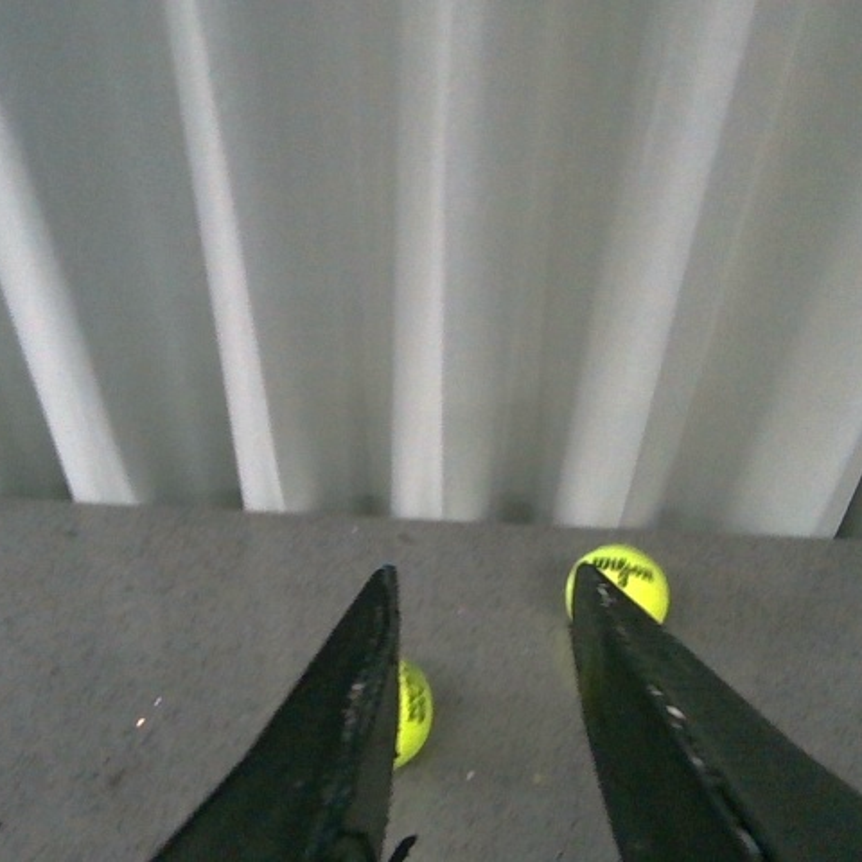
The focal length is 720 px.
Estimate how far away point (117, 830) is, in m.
0.389
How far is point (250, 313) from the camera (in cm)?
51.1
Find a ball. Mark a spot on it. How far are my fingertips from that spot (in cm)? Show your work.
Where the fingertips would meet: pixel (471, 592), depth: about 10.2 cm
Ball: pixel (415, 699), depth: about 40.3 cm
Ahead = object depth - fingertip depth = 40.3 - 10.2 = 30.1 cm
Right of the fingertips: about -0.5 cm
Down from the fingertips: about 12.4 cm
Distance = sqrt(ahead^2 + right^2 + down^2) = sqrt(30.1^2 + (-0.5)^2 + 12.4^2) = 32.6 cm
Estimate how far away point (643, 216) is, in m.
0.479
